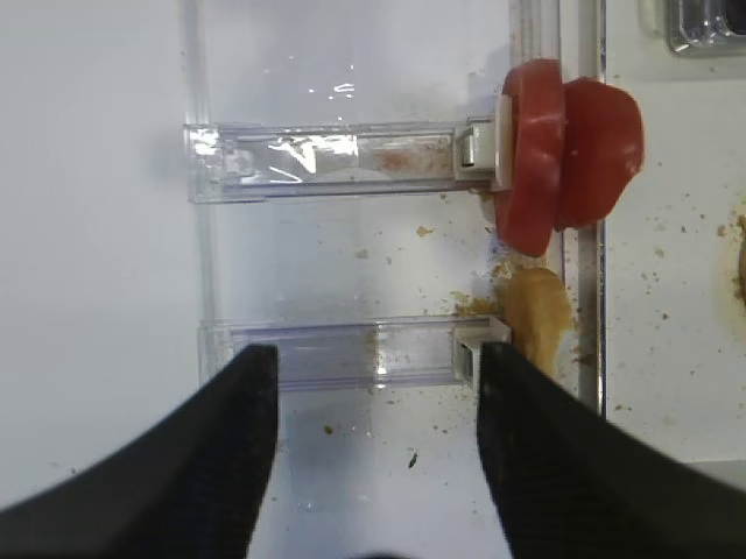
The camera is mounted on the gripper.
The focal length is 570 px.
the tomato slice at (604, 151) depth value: 22 cm
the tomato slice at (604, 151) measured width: 3 cm
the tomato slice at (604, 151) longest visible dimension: 5 cm
